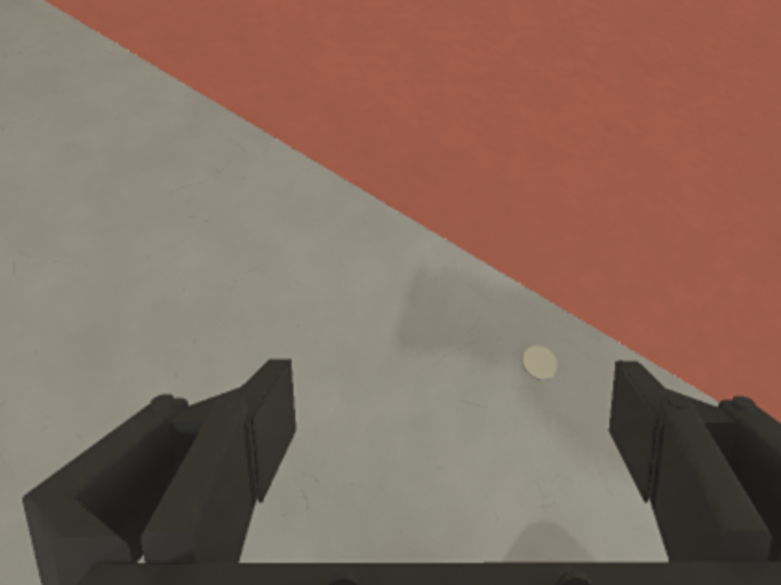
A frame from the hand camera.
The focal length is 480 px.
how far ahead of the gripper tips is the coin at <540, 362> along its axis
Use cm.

13.3 centimetres from the fingertips.

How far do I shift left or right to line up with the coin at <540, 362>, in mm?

About 52 millimetres right, I think.

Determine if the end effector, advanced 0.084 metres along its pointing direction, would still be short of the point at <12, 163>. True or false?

true

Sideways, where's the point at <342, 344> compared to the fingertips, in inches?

Maybe 2.4 inches left.

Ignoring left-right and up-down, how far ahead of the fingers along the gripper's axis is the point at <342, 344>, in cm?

Approximately 12.6 centimetres.

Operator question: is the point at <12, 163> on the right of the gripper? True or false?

false

